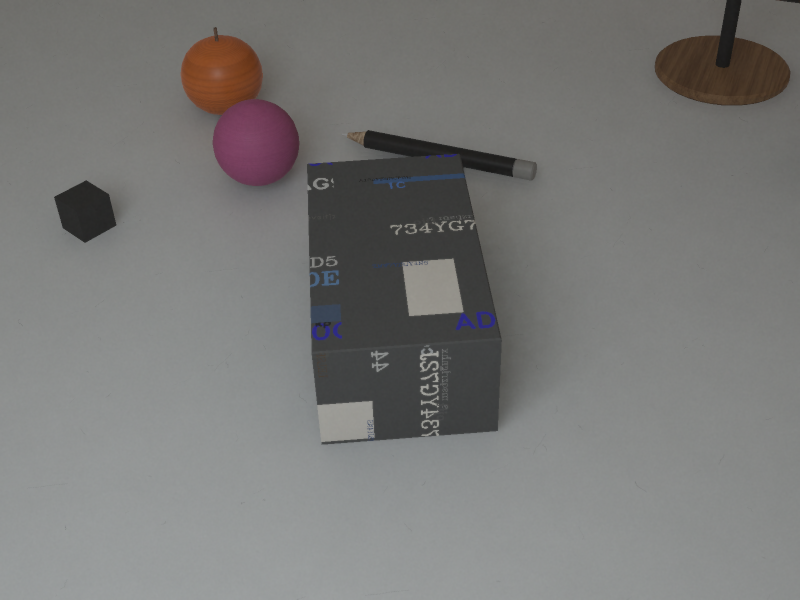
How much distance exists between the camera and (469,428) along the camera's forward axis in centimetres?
55.9

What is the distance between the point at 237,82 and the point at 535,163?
0.224 m

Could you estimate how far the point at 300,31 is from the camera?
91.9 centimetres

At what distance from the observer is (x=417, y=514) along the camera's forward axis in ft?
1.716

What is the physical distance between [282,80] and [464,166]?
0.629 ft

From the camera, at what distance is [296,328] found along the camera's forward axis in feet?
2.063

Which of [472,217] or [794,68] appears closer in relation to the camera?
[472,217]

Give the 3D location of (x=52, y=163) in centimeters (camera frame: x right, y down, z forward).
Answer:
(-24.7, -9.7, 77.1)

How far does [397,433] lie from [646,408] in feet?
0.436

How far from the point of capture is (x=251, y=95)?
31.38 inches

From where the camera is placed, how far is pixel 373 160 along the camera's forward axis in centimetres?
64.3

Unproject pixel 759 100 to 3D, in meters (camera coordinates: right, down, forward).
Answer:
(0.267, -0.148, 0.805)

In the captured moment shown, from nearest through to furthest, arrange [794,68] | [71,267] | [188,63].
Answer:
[71,267] < [188,63] < [794,68]

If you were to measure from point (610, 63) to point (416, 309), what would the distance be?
1.338 ft

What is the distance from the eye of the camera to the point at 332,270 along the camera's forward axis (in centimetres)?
56.4

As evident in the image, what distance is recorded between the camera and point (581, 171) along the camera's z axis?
745 mm

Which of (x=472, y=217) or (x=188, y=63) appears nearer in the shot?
(x=472, y=217)
